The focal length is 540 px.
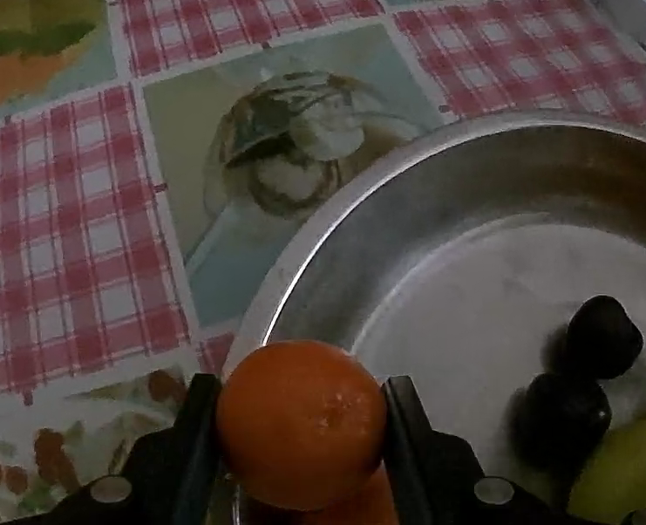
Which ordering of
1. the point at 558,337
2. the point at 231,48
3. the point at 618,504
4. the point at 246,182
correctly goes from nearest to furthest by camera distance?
the point at 618,504
the point at 558,337
the point at 246,182
the point at 231,48

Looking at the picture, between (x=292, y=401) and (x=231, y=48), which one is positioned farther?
(x=231, y=48)

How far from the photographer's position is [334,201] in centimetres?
15.8

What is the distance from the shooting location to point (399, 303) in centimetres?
17.6

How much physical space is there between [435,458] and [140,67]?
0.695ft

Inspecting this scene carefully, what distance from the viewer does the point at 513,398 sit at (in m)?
0.167

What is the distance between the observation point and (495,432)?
162mm

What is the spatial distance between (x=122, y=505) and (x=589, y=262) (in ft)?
0.587

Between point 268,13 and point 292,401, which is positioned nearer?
point 292,401

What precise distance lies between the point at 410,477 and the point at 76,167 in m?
0.180

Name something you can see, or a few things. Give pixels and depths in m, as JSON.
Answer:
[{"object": "checked tablecloth", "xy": [23, 228], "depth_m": 0.189}, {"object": "green apple", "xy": [630, 471], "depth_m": 0.123}, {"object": "large steel bowl", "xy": [505, 149], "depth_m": 0.175}]

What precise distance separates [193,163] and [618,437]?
178mm

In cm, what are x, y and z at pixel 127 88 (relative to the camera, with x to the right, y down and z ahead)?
(-8.7, -7.8, 22.0)

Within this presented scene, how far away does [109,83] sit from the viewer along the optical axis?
22.1cm

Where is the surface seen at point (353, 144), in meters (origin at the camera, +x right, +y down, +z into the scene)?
(0.012, -0.046, 0.208)

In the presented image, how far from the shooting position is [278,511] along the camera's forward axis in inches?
5.33

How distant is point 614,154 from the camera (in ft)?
0.587

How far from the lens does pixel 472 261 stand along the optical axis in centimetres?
18.4
